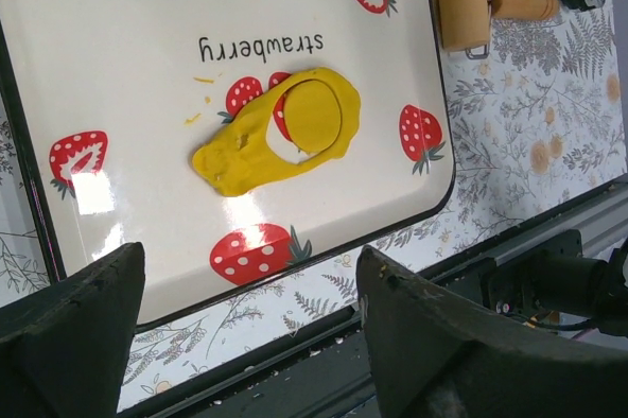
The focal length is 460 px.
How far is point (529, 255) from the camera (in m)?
0.51
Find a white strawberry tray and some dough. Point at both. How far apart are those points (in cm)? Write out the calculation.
White strawberry tray: pixel (159, 22), depth ~ 29.0 cm
Dough: pixel (237, 162), depth ~ 31.2 cm
Offset across the image ~ 10.1 cm
Depth offset = 31.2 - 29.0 = 2.2 cm
Distance = sqrt(offset across the image**2 + depth offset**2) = sqrt(10.1**2 + 2.2**2) = 10.3 cm
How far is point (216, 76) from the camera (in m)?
0.31
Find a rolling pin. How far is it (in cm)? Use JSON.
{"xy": [474, 3], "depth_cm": 40.5}
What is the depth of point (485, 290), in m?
0.47
